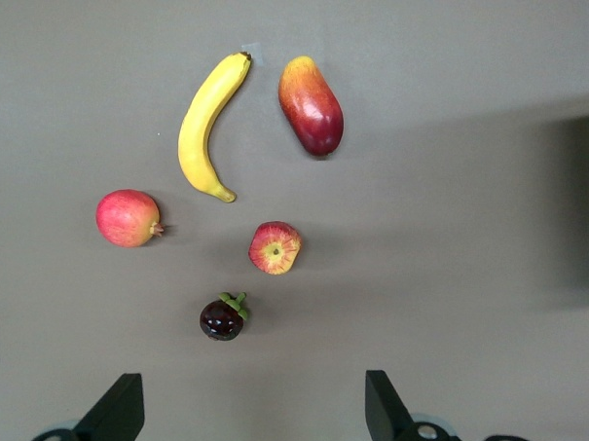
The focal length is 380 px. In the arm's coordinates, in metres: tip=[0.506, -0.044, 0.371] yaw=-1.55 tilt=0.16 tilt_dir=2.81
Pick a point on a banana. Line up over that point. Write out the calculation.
Banana: at (207, 128)
Spot straight below the gripper: (286, 222)
Error right in the image ≈ -0.099 m
Error up in the image ≈ 0.124 m
Image right, in the arm's axes = (cos(yaw), sin(yaw)) = (cos(-1.55), sin(-1.55)) = (0.021, -1.000)
Image up, in the arm's axes = (-sin(yaw), cos(yaw)) = (1.000, 0.021)
Move = error right × image right + error up × image up = -0.099 × (0.021, -1.000) + 0.124 × (1.000, 0.021) = (0.122, 0.102) m
New position = tip + move = (0.506, -0.044) + (0.122, 0.102) = (0.628, 0.058) m
Distance to move = √(0.122² + 0.102²) = 0.159 m
Already lined up (within 0.02 m)? 0.159 ≥ 0.02, so no
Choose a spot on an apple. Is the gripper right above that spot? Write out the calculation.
Apple: at (275, 248)
Spot straight below the gripper: (286, 222)
Error right in the image ≈ -0.015 m
Error up in the image ≈ -0.028 m
Image right, in the arm's axes = (cos(yaw), sin(yaw)) = (cos(-1.55), sin(-1.55)) = (0.021, -1.000)
Image up, in the arm's axes = (-sin(yaw), cos(yaw)) = (1.000, 0.021)
Move = error right × image right + error up × image up = -0.015 × (0.021, -1.000) + (-0.028) × (1.000, 0.021) = (-0.028, 0.014) m
New position = tip + move = (0.506, -0.044) + (-0.028, 0.014) = (0.478, -0.030) m
Distance to move = √((-0.028)² + 0.014²) = 0.031 m
Lined up (within 0.02 m)? 0.031 ≥ 0.02, so no
